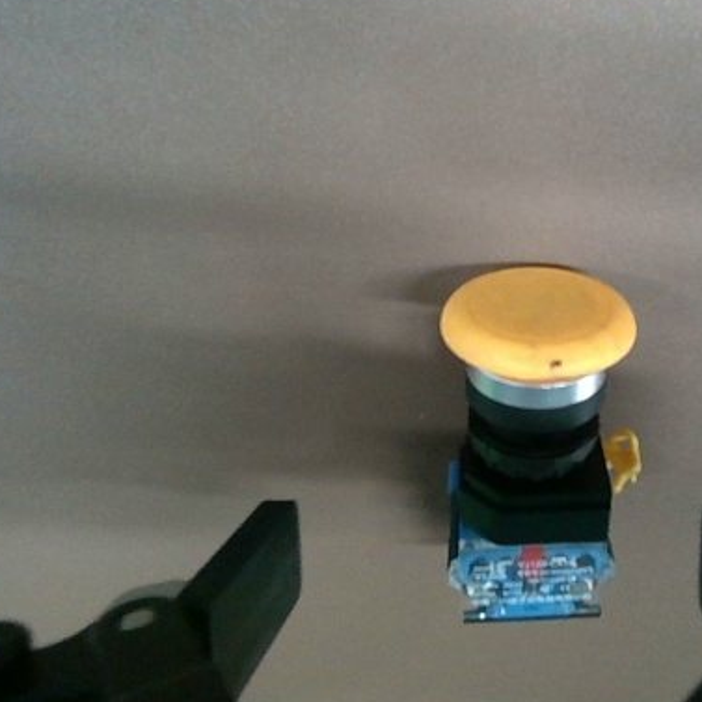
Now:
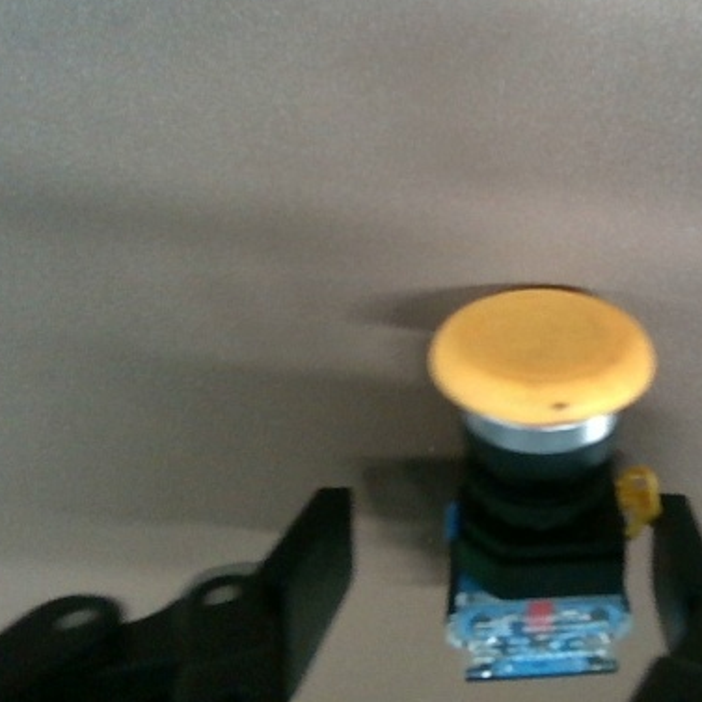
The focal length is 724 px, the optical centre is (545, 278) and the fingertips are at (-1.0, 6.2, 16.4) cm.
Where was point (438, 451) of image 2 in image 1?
[431, 422]
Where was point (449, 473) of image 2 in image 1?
[447, 439]
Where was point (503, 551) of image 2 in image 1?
[500, 500]
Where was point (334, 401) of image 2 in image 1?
[337, 372]
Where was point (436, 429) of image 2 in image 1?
[430, 400]
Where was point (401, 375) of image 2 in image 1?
[398, 347]
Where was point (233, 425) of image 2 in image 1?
[242, 395]
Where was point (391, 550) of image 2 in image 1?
[395, 510]
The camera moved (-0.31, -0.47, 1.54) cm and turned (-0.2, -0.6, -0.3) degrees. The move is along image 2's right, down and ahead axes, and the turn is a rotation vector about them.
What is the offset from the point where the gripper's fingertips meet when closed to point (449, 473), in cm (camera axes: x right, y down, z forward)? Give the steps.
In image 1: (447, 439)
Lens distortion: small
With the camera's turn undone = (447, 439) rotated by (0.2, 0.6, 0.3) degrees = (454, 436)
Disparity in y = 436 - 473 = -37 px
Pixels from centre = 436 - 278 = 158 px
Depth = (focal length * move down - pixels from centre * move ahead) / disparity = (724 * (-0.47) - 158 * 1.54) / (-37) = (-340.28 - 243.32) / (-37) = -583.6 / (-37) = 15.8 cm
Right of the camera = (x - centre x) * depth / focal length = (449 - 545) * 15.8 / 724 = -2.1 cm
Down from the camera = (y - centre y) * depth / focal length = (473 - 278) * 15.8 / 724 = 4.3 cm
Offset = (right, down, depth) - fingertips = (-2.1, 4.3, 15.8) - (-1.0, 6.2, 16.4) = (-1.1, -1.9, -0.6) cm
Between the fingers? no
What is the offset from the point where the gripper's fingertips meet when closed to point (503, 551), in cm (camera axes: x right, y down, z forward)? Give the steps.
In image 1: (500, 500)
Lens distortion: small
With the camera's turn undone = (500, 500) rotated by (0.2, 0.6, 0.3) degrees = (506, 497)
Disparity in y = 497 - 551 = -54 px
Pixels from centre = 497 - 278 = 219 px
Depth = (focal length * move down - pixels from centre * move ahead) / disparity = (724 * (-0.47) - 219 * 1.54) / (-54) = (-340.28 - 337.26) / (-54) = -677.54 / (-54) = 12.5 cm
Right of the camera = (x - centre x) * depth / focal length = (503 - 545) * 12.5 / 724 = -0.7 cm
Down from the camera = (y - centre y) * depth / focal length = (551 - 278) * 12.5 / 724 = 4.7 cm
Offset = (right, down, depth) - fingertips = (-0.7, 4.7, 12.5) - (-1.0, 6.2, 16.4) = (0.3, -1.5, -3.9) cm
Between the fingers? no
